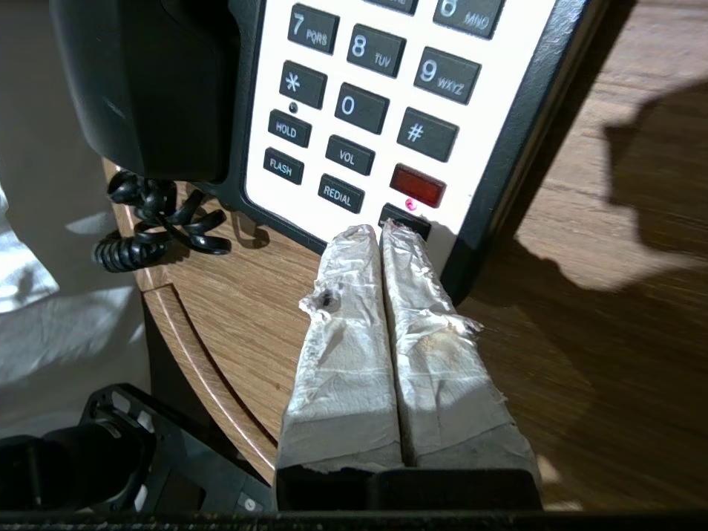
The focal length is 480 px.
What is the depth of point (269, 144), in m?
0.145
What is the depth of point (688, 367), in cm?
13.3
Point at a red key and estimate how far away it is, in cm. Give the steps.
Position in the image: (418, 186)
Opposite edges: (393, 174), (442, 197)
Span in the image = √((442 - 393)² + (197 - 174)²) = 54 px
Actual span ≈ 1.4 cm
Depth = focal length · actual span / span in the image = 480 · 1.4 / 54 = 12.4 cm
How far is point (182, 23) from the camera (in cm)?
12.6
